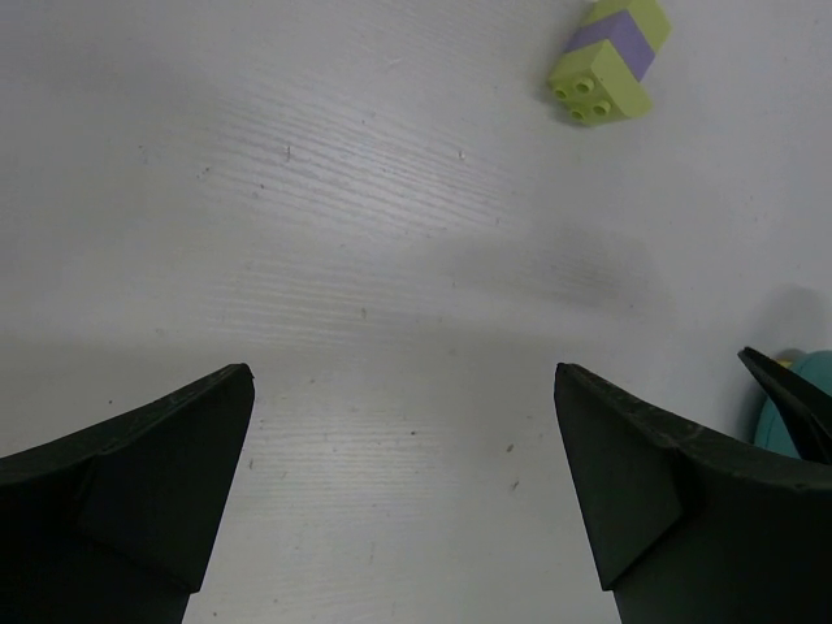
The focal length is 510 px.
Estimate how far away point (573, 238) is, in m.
0.30
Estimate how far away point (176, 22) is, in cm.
19.0
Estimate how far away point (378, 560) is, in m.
0.28
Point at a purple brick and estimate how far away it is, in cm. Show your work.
Location: (619, 26)
Endpoints: (584, 27), (654, 52)
Apparent span = √((654 - 584)² + (52 - 27)²) = 74 px
Physical span ≈ 3.9 cm
Distance = focal length × physical span / apparent span = 510 × 3.9 / 74 = 26.9 cm
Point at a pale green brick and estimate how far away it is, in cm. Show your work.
Location: (593, 83)
Endpoints: (571, 52), (618, 118)
Apparent span = √((618 - 571)² + (118 - 52)²) = 81 px
Physical span ≈ 4.3 cm
Distance = focal length × physical span / apparent span = 510 × 4.3 / 81 = 27.1 cm
